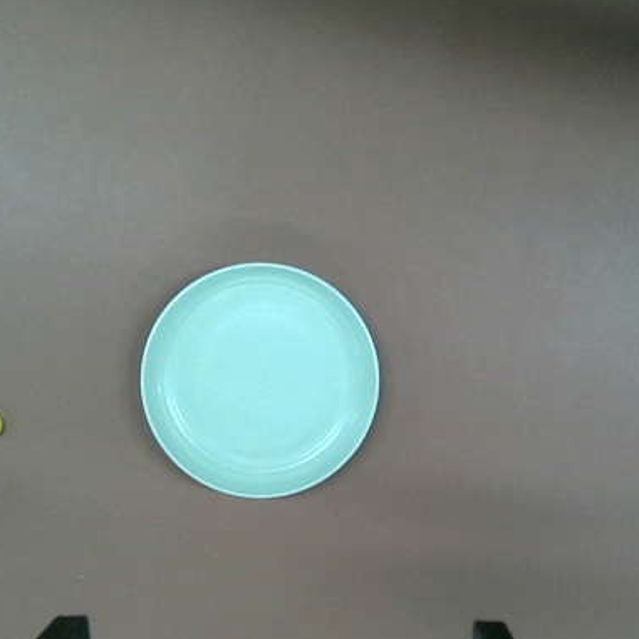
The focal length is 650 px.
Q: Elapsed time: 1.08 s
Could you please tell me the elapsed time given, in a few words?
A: 1.08 s
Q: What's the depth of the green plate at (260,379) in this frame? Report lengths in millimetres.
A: 564 mm
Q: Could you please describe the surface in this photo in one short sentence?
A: It is a plain, smooth, greyish-brown surface.
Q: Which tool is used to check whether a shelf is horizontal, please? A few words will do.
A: A spirit level
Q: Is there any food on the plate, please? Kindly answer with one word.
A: No
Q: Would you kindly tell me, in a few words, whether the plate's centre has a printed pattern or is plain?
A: Plain, with no printed pattern
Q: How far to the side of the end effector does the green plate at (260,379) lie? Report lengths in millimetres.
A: 45 mm to the left
